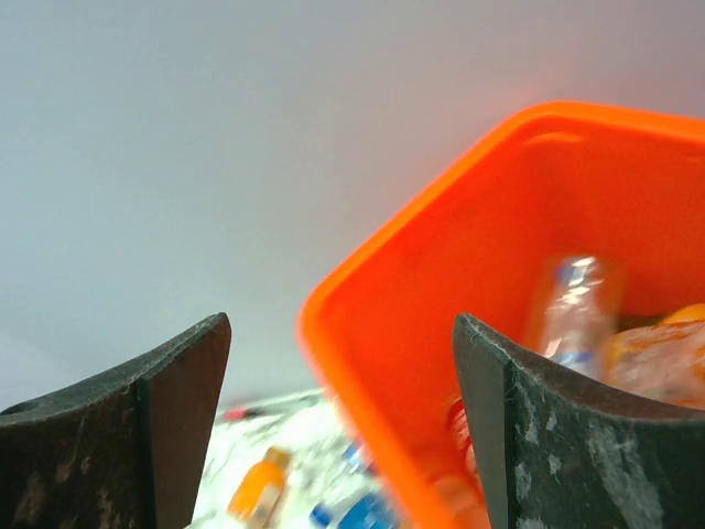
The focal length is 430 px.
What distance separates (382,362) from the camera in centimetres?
40.2

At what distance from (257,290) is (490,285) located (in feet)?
1.057

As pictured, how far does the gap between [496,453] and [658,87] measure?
15.77 inches

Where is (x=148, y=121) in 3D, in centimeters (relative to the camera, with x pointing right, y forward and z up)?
(-21.0, 43.2, 14.7)

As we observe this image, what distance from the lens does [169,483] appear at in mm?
101

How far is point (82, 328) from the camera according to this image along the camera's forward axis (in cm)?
72.0

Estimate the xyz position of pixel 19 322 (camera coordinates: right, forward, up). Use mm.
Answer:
(-566, 716, -92)

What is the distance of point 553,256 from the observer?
1.544ft

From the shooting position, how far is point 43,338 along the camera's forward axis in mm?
750

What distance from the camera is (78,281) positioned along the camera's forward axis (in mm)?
625

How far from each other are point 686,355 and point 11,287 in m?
0.831

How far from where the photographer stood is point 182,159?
461 mm

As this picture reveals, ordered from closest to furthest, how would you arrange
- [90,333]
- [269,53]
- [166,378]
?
[166,378], [269,53], [90,333]

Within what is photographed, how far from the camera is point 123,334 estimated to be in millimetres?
722

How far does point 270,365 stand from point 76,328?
331 mm

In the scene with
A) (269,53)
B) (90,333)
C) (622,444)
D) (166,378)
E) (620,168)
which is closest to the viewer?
(622,444)

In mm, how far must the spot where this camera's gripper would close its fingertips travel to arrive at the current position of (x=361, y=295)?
230

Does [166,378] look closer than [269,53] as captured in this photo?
Yes

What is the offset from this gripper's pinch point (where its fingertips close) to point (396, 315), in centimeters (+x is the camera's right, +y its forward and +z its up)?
(4.3, 25.5, -2.5)

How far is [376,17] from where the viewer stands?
0.348 meters

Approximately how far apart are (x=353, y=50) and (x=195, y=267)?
14.04 inches

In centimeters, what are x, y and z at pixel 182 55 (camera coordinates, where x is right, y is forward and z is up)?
(-15.5, 38.3, 19.0)

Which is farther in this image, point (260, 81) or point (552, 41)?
point (260, 81)

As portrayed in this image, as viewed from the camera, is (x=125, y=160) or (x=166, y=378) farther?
(x=125, y=160)

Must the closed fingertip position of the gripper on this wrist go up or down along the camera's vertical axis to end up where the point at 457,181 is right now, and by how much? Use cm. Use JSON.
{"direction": "up", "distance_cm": 9.5}

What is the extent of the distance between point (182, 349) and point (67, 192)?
1.656ft

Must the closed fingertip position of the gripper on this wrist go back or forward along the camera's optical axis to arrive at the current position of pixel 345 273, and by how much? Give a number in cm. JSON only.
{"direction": "forward", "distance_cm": 22.0}
